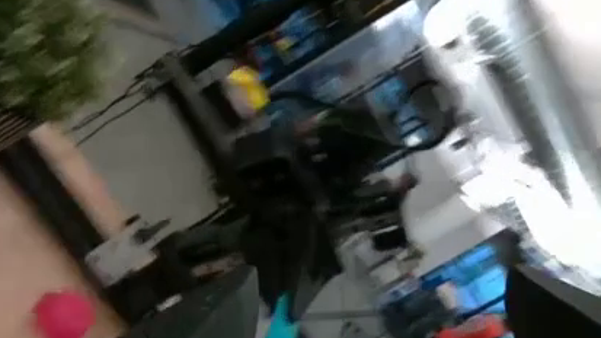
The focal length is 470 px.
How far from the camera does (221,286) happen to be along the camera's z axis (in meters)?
0.090

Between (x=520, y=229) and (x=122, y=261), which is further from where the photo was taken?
(x=520, y=229)

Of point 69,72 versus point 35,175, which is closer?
point 69,72

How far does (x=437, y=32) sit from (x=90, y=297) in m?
4.674

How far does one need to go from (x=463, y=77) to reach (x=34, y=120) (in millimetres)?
4733

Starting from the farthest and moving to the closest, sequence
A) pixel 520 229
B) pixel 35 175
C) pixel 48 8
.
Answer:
pixel 520 229, pixel 35 175, pixel 48 8

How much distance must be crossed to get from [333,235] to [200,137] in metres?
0.737

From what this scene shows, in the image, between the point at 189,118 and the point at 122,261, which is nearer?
the point at 122,261

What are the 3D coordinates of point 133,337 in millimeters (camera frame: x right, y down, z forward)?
(-24, 25, 69)

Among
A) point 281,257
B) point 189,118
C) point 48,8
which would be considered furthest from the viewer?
point 189,118

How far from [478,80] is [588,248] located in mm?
1886

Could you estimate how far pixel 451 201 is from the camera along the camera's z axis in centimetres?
477.7

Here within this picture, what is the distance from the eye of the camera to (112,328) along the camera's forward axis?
61.6 centimetres

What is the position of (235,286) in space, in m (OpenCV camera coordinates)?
(-0.012, 0.022, 0.090)

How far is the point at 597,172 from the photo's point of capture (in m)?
3.744

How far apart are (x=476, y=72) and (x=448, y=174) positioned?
42.48 inches

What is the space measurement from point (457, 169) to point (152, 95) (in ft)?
14.044

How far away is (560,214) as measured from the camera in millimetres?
4196

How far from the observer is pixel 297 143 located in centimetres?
36.8

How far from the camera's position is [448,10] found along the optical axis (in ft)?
14.407

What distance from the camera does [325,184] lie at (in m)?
0.414

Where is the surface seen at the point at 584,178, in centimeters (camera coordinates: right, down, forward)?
(243.6, 7.5, 382.6)

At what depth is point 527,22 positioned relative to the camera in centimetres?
374.8
